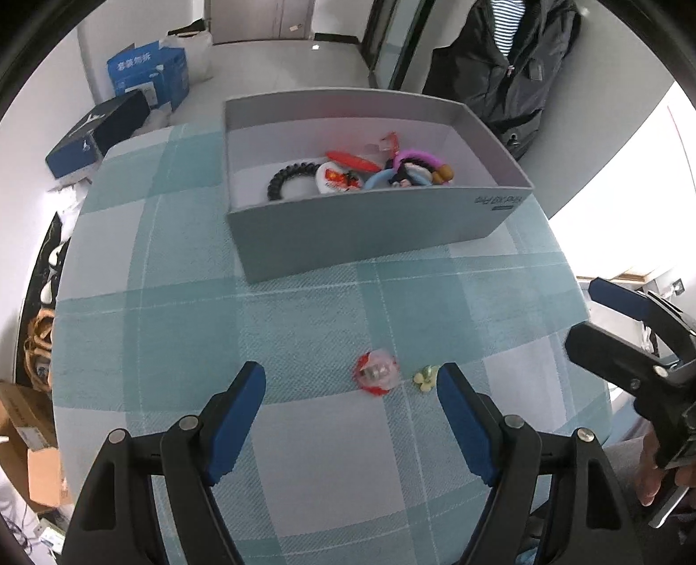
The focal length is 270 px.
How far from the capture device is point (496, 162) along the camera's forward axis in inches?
6.57

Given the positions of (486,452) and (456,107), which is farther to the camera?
(456,107)

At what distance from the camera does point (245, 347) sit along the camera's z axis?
0.132 metres

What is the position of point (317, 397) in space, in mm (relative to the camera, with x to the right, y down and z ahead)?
(-16, 58, 129)

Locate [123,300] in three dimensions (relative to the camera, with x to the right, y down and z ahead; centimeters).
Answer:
(-13.7, 0.9, 12.5)

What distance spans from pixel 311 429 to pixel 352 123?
19.8 cm

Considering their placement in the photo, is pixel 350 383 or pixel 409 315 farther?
pixel 409 315

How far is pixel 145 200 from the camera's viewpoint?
0.156 metres

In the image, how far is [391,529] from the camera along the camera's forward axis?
0.332ft

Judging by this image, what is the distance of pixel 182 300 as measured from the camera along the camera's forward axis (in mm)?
134

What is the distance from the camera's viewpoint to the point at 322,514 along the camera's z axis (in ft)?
0.331

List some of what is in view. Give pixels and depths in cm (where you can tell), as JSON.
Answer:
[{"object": "red-and-clear trinket", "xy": [377, 373]}, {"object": "checked tablecloth", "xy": [173, 270], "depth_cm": 14.0}, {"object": "grey box", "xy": [364, 226], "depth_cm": 13.1}, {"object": "black coil band", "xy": [289, 174]}]

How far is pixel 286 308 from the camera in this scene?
5.73 inches

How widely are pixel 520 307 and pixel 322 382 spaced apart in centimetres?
15.4

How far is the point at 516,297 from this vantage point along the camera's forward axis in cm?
18.0

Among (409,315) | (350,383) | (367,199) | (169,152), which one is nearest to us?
(367,199)

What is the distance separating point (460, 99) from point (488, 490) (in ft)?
1.660
